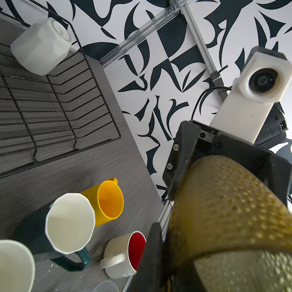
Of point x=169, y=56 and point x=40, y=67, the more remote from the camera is point x=169, y=56.
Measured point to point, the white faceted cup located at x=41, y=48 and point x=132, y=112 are 19.5 inches apart.
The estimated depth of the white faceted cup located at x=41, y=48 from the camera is 15.0 inches.
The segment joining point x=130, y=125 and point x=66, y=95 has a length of 14.9 inches.
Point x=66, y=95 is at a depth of 20.8 inches.
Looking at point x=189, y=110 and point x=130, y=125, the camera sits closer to point x=189, y=110.
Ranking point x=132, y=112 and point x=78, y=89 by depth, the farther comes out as point x=132, y=112.
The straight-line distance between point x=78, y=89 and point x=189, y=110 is 18.2 inches.
